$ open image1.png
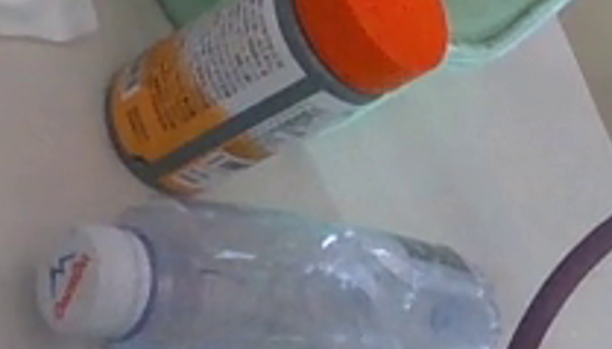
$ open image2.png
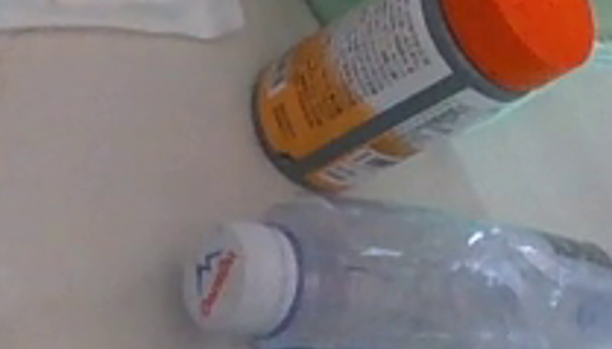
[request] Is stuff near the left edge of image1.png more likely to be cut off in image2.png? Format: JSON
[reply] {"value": "no"}
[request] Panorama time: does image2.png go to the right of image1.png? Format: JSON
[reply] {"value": "no"}
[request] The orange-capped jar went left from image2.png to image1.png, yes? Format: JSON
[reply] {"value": "yes"}
